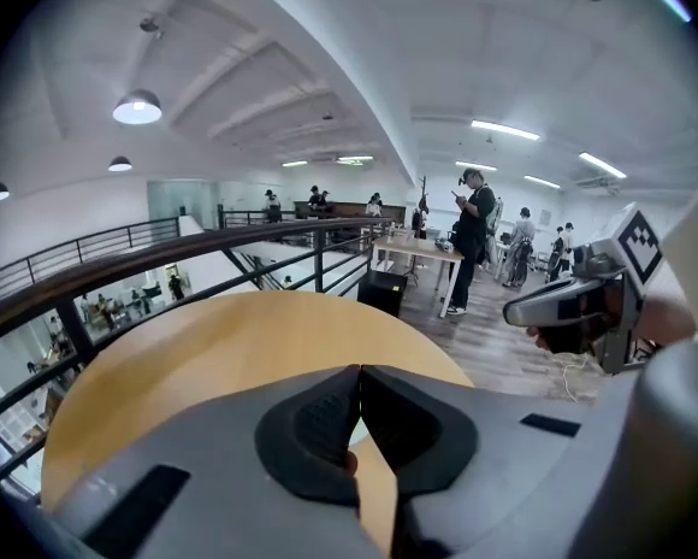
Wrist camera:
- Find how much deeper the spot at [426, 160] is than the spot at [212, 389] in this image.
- 5.00 metres
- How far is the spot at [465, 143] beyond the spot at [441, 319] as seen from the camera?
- 2.00 metres
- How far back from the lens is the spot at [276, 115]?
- 3.52 metres
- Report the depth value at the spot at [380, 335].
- 0.51 metres
